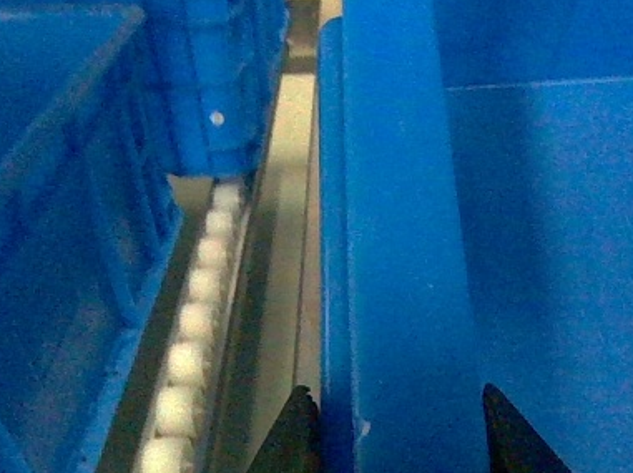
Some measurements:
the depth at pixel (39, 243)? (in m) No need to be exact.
Approximately 0.30 meters.
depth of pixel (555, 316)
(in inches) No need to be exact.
Looks like 10 inches.
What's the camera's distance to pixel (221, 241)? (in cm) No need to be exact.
Around 52 centimeters.
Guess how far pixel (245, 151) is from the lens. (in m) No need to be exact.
It's about 0.56 meters away.
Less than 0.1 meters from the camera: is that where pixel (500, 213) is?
nope
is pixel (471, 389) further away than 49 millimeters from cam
yep
